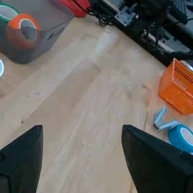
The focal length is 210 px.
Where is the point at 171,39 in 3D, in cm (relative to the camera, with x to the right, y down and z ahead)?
(32.4, -25.5, 97.5)

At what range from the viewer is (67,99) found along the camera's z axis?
36.0cm

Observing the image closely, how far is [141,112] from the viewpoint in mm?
473

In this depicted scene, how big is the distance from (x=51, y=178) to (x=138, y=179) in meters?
0.19

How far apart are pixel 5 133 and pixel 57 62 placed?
0.20m

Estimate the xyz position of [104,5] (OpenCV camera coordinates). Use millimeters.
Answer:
(27, -321, 740)

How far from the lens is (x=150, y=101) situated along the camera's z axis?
0.52 m

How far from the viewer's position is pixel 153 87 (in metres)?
0.58

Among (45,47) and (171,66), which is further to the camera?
(171,66)

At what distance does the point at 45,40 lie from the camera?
1.105 ft

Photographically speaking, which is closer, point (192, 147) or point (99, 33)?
point (192, 147)

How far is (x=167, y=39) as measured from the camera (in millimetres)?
938

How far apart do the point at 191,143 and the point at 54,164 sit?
31.1cm

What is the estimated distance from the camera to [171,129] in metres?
0.48

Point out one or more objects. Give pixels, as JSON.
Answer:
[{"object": "green tape", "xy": [3, 13]}]

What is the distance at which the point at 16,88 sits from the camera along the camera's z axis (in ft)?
1.01

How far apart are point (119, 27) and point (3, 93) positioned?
1.709 ft

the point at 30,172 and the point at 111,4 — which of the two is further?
the point at 111,4
